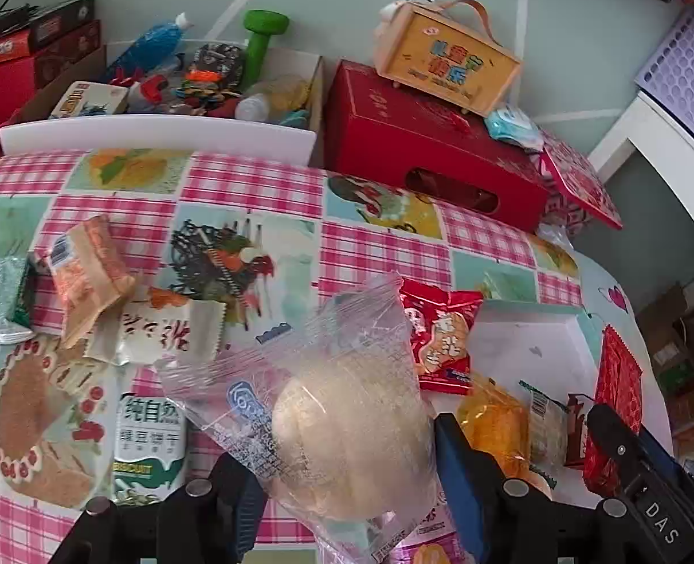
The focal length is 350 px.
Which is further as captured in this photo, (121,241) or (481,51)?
(481,51)

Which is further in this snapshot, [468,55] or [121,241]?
[468,55]

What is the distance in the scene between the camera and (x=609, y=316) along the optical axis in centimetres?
38.7

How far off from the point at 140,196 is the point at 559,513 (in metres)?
0.327

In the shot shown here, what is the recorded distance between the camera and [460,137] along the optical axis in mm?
453

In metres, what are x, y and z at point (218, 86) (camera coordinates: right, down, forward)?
(-0.192, -0.303, 0.451)

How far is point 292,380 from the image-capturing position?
0.321 feet

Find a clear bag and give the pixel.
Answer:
(349, 442)

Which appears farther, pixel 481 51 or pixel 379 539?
pixel 481 51

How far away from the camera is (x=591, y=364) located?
30.7 centimetres

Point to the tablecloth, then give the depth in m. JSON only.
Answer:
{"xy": [384, 241], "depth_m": 0.310}

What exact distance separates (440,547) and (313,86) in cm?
59.8

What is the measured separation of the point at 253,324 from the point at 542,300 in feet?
1.006

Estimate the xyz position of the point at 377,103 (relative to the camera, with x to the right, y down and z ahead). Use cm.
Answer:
(3.9, -24.2, 43.0)

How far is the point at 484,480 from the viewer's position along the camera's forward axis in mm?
73

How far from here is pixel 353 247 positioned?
297 millimetres

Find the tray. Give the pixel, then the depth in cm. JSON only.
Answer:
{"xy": [527, 333], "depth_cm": 31.3}

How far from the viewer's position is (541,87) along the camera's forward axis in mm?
555

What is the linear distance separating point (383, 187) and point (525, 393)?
9.50 inches

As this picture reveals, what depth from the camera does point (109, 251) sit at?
0.622 ft
